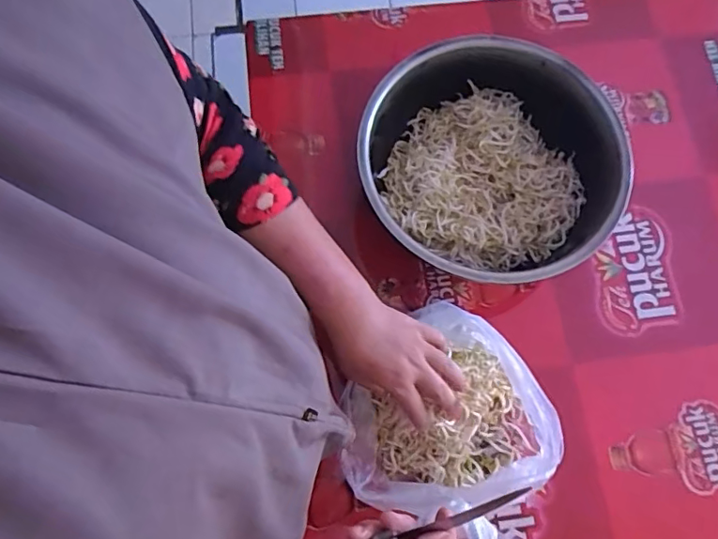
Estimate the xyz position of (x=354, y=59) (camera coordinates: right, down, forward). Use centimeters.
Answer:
(-0.7, -29.3, 74.1)

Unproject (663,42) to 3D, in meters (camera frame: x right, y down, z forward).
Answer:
(0.436, -0.325, 0.758)

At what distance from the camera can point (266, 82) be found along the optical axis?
741mm

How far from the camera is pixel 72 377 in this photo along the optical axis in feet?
0.662

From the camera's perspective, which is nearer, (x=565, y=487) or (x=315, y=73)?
(x=565, y=487)

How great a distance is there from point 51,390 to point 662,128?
2.535 ft

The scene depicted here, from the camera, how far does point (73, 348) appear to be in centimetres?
20.2

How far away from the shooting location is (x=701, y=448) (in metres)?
0.607

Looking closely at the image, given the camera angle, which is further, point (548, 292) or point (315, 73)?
point (315, 73)

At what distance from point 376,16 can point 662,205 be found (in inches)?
18.29

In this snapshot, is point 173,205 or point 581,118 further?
point 581,118

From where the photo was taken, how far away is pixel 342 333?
47.4 centimetres

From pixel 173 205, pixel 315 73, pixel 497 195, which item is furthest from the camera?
pixel 315 73

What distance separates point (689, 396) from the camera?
622 millimetres

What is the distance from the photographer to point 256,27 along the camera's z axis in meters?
0.747

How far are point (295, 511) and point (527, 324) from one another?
381 millimetres

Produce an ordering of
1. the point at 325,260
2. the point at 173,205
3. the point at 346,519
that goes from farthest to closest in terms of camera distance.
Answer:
1. the point at 346,519
2. the point at 325,260
3. the point at 173,205

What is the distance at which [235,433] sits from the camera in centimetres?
28.8

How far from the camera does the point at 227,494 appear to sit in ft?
0.962

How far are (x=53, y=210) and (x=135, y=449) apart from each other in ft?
0.345

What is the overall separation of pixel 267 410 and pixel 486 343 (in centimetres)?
31.3

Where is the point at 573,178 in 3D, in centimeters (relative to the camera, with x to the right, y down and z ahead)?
(26.4, -11.1, 64.9)

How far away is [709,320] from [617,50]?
396 millimetres
